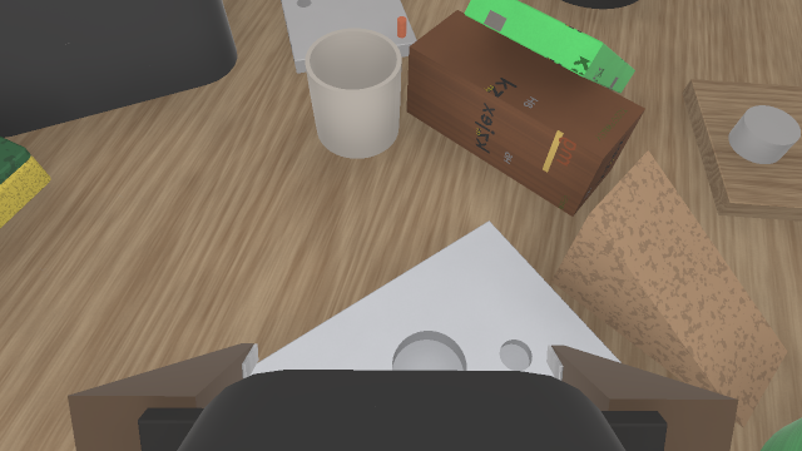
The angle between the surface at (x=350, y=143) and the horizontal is 89°.
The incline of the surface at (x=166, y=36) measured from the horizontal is 90°.
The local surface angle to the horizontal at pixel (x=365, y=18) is 0°.
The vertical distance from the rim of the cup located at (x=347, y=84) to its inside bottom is 4.6 cm.
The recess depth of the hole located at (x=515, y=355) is 0.5 cm.
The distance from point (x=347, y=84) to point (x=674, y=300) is 19.9 cm.
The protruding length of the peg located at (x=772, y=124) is 1.5 cm.
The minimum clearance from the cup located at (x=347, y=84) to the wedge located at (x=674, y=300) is 11.2 cm.
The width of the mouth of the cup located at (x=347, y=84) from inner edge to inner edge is 4.3 cm.
